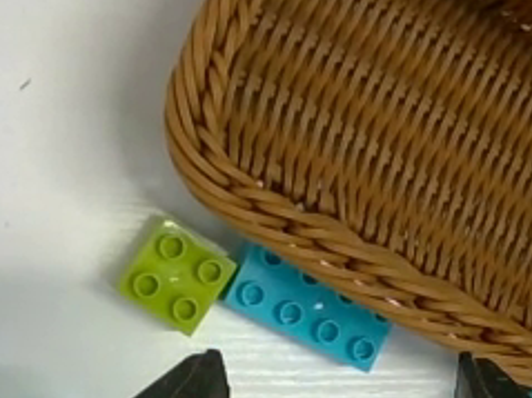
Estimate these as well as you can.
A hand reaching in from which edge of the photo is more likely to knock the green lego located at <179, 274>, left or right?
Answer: Left.
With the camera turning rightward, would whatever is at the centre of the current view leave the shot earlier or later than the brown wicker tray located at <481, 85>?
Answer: Earlier.
